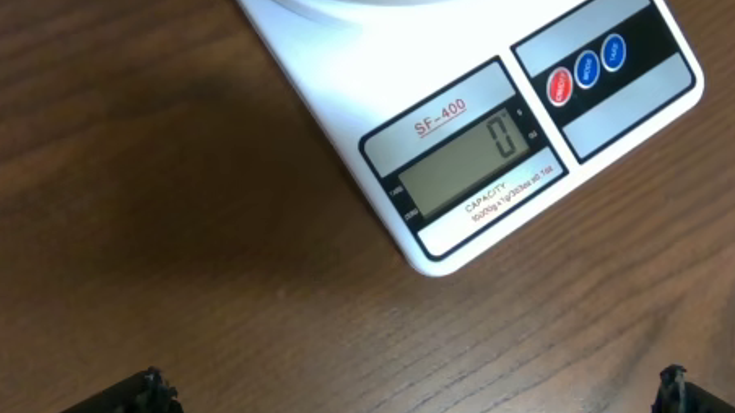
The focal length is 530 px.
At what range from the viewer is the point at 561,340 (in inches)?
8.24

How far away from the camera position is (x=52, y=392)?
203 millimetres

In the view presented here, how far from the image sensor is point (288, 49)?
203mm

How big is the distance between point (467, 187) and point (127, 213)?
0.435ft

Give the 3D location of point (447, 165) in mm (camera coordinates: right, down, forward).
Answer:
(31, -16, 202)

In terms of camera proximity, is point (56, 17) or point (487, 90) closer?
point (487, 90)

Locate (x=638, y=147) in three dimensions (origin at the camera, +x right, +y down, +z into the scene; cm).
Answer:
(12.0, -2.6, 22.4)

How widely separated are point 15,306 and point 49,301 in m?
0.012

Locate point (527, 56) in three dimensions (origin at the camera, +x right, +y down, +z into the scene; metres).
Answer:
(0.064, -0.060, 0.207)

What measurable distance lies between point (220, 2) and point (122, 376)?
154 millimetres

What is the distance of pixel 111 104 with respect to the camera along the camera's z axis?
0.222 m

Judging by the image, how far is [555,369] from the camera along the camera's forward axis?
0.207m

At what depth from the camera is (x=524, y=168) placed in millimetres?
205

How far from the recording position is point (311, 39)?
0.668 feet

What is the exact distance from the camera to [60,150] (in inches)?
8.61

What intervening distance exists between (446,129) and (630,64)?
0.276 ft

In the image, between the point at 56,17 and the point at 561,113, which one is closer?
the point at 561,113

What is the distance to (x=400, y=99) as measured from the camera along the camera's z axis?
0.202 meters

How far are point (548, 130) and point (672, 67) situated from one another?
0.208ft

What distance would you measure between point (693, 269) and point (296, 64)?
0.186m
